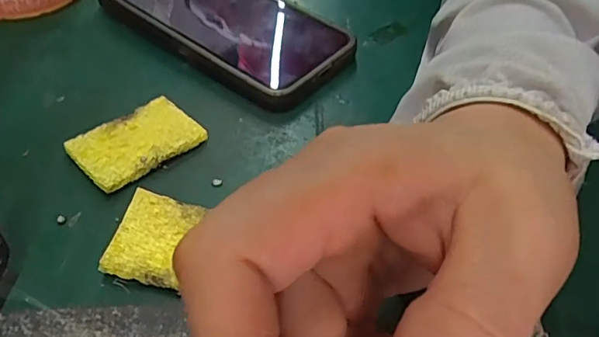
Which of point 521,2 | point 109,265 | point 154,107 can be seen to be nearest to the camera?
point 109,265

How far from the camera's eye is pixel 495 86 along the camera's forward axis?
0.163 meters

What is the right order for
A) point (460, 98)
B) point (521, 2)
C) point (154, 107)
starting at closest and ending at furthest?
point (460, 98) → point (521, 2) → point (154, 107)

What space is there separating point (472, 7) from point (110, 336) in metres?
0.195

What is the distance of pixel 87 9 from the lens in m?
0.325

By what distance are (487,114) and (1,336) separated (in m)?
0.174

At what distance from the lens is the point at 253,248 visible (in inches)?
3.71

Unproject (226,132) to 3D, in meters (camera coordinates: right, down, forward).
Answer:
(-0.037, -0.018, 0.255)

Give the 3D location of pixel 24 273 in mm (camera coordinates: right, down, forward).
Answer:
(-107, 41, 197)

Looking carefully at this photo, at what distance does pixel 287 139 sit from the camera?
0.253 m

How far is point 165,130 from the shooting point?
24.4 centimetres

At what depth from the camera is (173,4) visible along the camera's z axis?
1.001 ft

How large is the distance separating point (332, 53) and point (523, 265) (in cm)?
21.1

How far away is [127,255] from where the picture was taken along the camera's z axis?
195 mm

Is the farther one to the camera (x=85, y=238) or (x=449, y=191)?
(x=85, y=238)

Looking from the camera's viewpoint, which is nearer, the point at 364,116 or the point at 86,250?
the point at 86,250

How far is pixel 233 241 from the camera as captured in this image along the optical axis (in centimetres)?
9.4

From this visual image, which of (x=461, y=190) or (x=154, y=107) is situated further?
(x=154, y=107)

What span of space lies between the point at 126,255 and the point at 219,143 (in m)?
0.076

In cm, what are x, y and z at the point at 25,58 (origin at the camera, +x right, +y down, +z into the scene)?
(-15.7, -6.3, 28.8)

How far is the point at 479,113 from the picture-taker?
16.0 centimetres

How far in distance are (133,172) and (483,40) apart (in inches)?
6.16

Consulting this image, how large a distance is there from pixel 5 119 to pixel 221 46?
116mm
